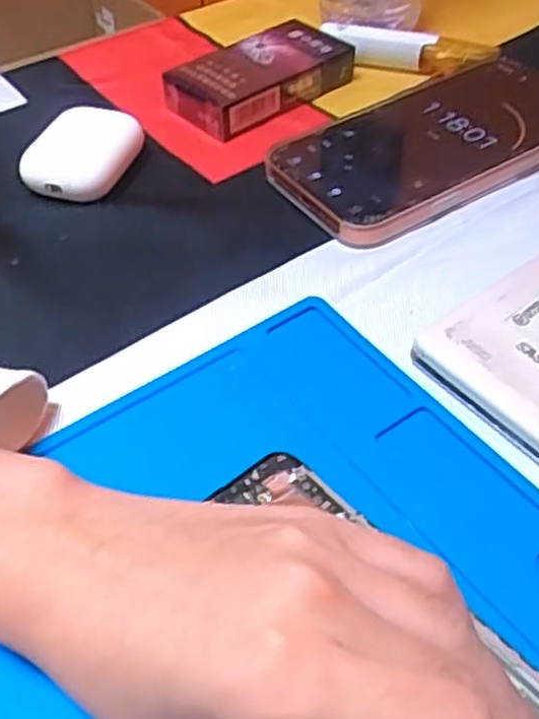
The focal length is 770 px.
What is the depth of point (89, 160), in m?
0.364
